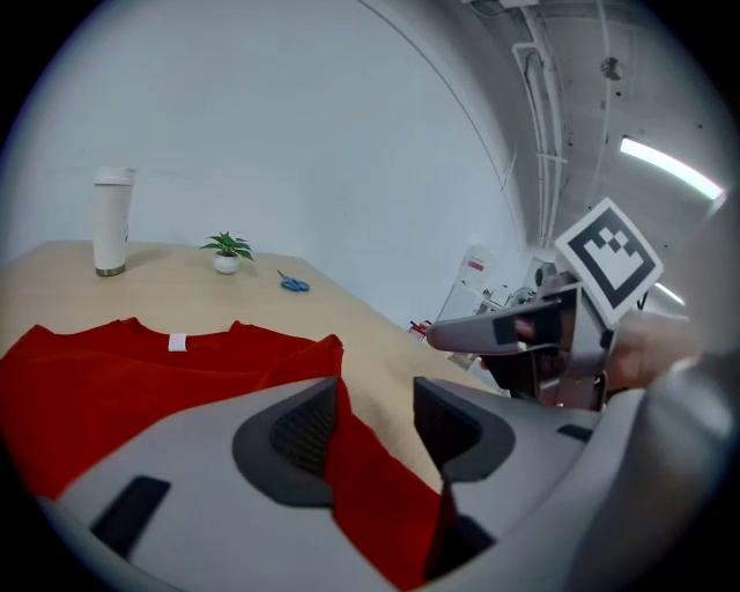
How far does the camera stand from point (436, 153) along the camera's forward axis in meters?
0.883

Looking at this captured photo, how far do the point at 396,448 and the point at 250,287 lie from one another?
38.1cm

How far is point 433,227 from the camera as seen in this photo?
1.166 metres

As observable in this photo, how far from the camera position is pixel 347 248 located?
84.8 centimetres

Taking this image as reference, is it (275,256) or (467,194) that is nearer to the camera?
(275,256)

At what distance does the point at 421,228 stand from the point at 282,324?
107.9cm

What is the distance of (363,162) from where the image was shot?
685 mm

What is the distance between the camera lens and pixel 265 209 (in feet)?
1.829

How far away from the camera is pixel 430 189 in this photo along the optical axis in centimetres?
99.1

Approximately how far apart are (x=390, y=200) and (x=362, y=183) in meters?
0.194

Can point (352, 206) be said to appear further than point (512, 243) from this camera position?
No

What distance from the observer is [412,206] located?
97.1 centimetres

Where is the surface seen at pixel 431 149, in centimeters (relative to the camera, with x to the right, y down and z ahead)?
(35.8, -88.4, 85.0)

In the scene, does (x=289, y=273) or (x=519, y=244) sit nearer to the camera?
(x=289, y=273)

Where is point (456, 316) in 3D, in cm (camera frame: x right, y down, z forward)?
(86.6, 22.0, 171.0)

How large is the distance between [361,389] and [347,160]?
2.731 feet

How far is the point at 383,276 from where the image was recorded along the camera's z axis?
3.564 ft
